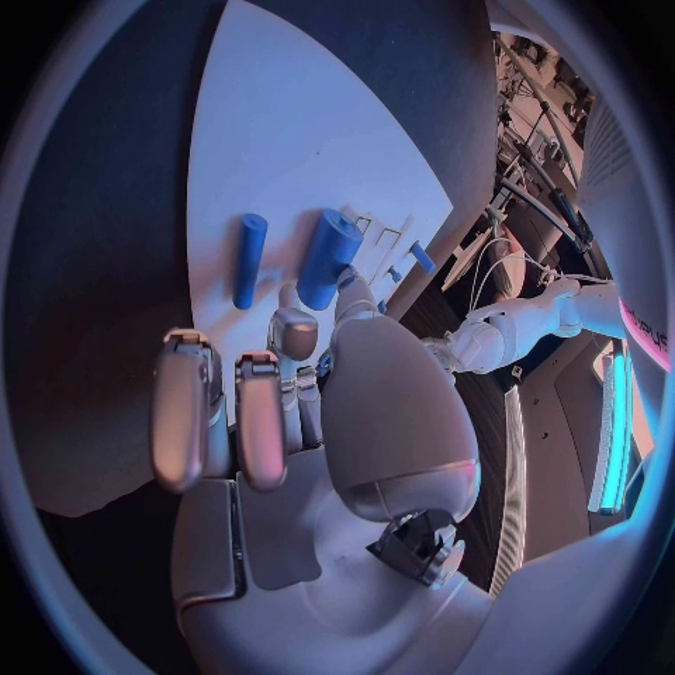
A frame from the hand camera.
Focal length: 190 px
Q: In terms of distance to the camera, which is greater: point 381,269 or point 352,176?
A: point 381,269
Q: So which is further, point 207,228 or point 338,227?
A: point 338,227
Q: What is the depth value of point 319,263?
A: about 5.1 inches
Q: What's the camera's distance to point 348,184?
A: about 4.7 inches
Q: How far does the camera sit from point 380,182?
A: about 5.4 inches
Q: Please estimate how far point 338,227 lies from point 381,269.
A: about 6.0 inches
